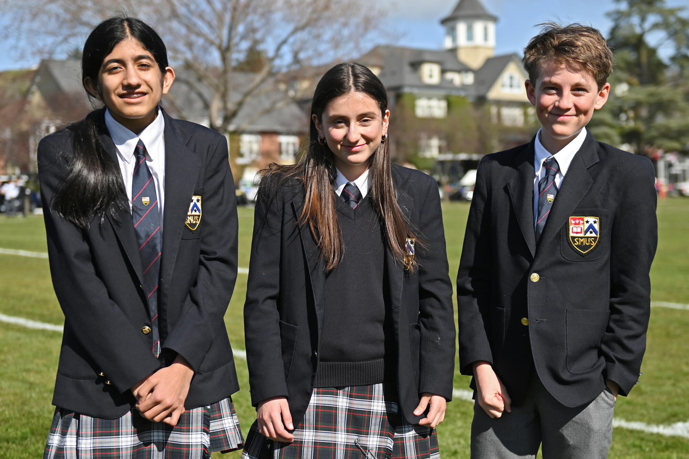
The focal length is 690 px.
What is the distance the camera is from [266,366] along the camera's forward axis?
8.14 ft

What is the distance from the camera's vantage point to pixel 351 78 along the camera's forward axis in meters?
2.59

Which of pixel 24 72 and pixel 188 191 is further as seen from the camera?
pixel 24 72

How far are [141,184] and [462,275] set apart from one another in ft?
4.20

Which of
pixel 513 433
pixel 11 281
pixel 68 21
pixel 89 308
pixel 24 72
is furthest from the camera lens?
pixel 24 72

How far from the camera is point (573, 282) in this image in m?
2.56

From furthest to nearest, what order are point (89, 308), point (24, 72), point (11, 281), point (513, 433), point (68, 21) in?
1. point (24, 72)
2. point (68, 21)
3. point (11, 281)
4. point (513, 433)
5. point (89, 308)

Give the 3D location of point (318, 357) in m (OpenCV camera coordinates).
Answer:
(-0.10, 0.46, 2.49)

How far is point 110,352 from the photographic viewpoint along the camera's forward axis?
225 centimetres

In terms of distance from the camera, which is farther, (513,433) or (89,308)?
(513,433)

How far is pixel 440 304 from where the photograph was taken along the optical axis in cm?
260

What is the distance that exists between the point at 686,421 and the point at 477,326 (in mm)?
3052

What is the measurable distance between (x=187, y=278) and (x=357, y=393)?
753 millimetres

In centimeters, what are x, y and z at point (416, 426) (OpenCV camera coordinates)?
(27, 73, 256)

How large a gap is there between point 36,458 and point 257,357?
2453 millimetres

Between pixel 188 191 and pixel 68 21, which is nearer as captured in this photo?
pixel 188 191

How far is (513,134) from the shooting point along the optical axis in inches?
2559

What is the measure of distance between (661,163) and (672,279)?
61929 millimetres

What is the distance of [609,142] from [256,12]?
31.7m

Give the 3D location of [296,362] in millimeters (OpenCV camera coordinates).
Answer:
(-174, 486, 2516)

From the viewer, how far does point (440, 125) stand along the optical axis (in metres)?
63.0

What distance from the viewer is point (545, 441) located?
8.71 feet

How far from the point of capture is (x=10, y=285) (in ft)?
34.9
